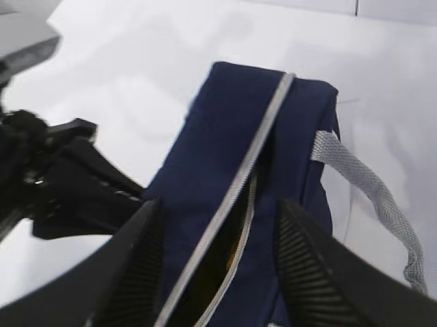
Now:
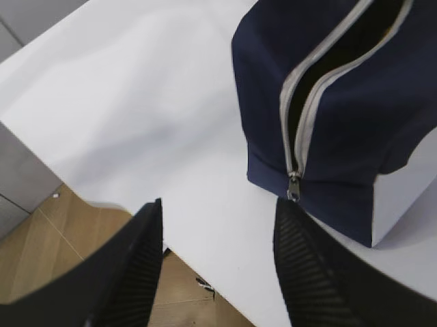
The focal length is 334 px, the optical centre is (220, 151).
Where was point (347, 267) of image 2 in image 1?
on the gripper
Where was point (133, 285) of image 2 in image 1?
on the gripper
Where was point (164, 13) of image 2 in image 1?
[68, 107]
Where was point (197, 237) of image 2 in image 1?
out of view
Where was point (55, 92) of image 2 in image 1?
out of view
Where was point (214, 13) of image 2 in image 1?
[117, 100]
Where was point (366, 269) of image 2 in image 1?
on the gripper
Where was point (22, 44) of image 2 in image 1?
out of view
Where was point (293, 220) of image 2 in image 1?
on the gripper
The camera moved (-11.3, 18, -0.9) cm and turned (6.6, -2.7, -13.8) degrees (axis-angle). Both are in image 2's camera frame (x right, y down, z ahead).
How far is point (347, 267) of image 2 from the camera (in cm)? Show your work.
Same point in image 1: it moves with the camera, so can't triangulate
Depth by eye: about 7.7 cm
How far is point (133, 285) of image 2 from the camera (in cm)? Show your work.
Same point in image 1: it moves with the camera, so can't triangulate
Depth by eye: about 8.5 cm
